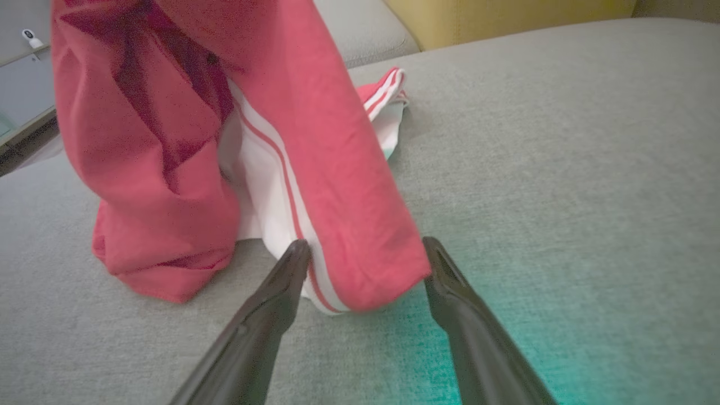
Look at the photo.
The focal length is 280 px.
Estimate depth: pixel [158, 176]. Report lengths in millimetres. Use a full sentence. From where the picture was taken, pixel [158, 176] is about 106 mm away.
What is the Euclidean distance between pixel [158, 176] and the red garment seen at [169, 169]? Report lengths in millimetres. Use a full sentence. The distance of pixel [158, 176] from the red garment seen at [169, 169] is about 9 mm.
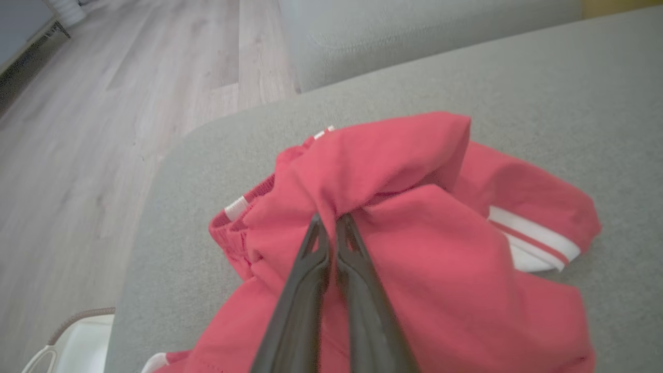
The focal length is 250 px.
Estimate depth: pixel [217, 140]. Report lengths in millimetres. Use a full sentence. From where the picture was taken, pixel [217, 140] is about 307 mm away.
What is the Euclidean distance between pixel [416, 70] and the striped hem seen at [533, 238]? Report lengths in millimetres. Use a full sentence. The distance of pixel [416, 70] from the striped hem seen at [533, 238] is about 239 mm.
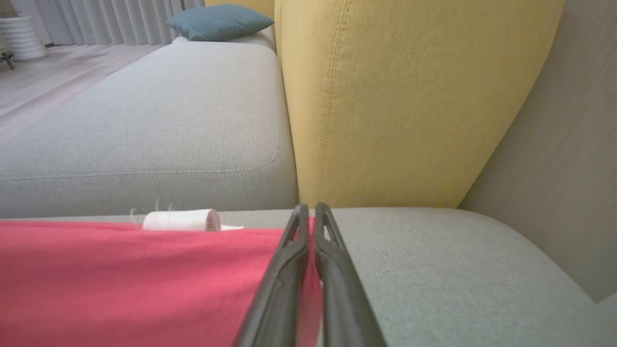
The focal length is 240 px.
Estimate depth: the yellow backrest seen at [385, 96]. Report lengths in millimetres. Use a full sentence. From where the picture was taken, the yellow backrest seen at [385, 96] is about 279 mm away.
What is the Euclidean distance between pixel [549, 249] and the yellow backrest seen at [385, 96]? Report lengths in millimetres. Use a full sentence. The distance of pixel [549, 249] from the yellow backrest seen at [385, 96] is about 309 mm.
